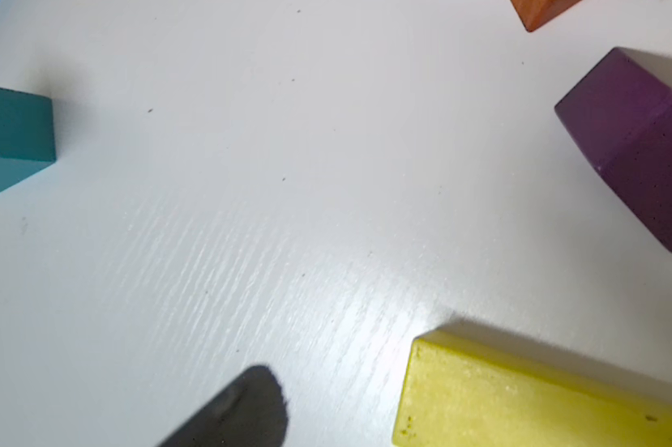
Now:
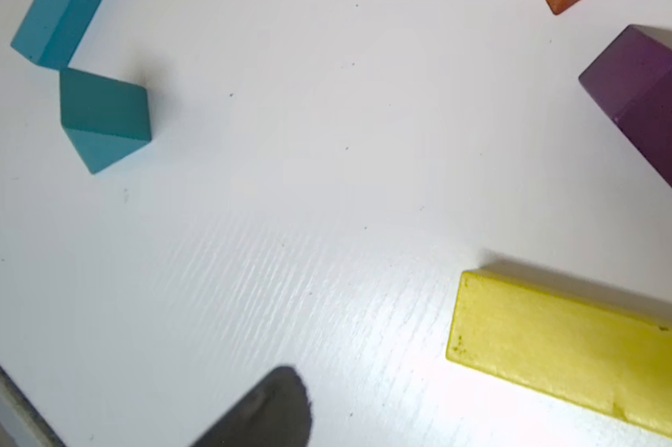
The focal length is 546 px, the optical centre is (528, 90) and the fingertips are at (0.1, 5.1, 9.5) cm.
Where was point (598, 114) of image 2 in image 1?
[575, 152]
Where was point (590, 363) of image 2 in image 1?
out of view
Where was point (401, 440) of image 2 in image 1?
out of view
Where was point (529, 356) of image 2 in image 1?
[491, 445]
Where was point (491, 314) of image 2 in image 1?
[446, 392]
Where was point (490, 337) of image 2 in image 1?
[444, 419]
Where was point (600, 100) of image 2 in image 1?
[578, 136]
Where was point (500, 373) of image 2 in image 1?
out of view
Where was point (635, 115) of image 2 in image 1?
[621, 163]
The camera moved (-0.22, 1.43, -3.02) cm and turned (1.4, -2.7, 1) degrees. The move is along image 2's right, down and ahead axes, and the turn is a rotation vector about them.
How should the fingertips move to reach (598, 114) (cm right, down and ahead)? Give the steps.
In image 1: (575, 152)
Lens distortion: small
Without the rotation = (575, 152) rotated by (-1.4, 2.7, -1) degrees = (602, 165)
Disparity in y = 165 - 114 = 51 px
Pixels from centre = 165 - 90 = 75 px
Depth = (focal length * move down - pixels from centre * move ahead) / disparity = (546 * 1.43 - 75 * (-3.02)) / 51 = (780.78 - (-226.5)) / 51 = 1007.28 / 51 = 19.8 cm
Right of the camera = (x - centre x) * depth / focal length = (598 - 528) * 19.8 / 546 = 2.5 cm
Down from the camera = (y - centre y) * depth / focal length = (114 - 90) * 19.8 / 546 = 0.9 cm
From the fingertips = (right, down, depth) - fingertips = (2.5, 0.9, 19.8) - (0.1, 5.1, 9.5) = (2.4, -4.2, 10.3) cm
Is that point where the fingertips would close? no
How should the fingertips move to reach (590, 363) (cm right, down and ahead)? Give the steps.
In image 1: out of view, so can't triangulate
Estimated depth ~ 17.5 cm
Right of the camera ~ 2.0 cm
Down from the camera ~ 8.2 cm
From the fingertips = (right, down, depth) - fingertips = (2.0, 8.2, 17.5) - (0.1, 5.1, 9.5) = (1.9, 3.1, 8.0) cm
Is that point where the fingertips would close? no
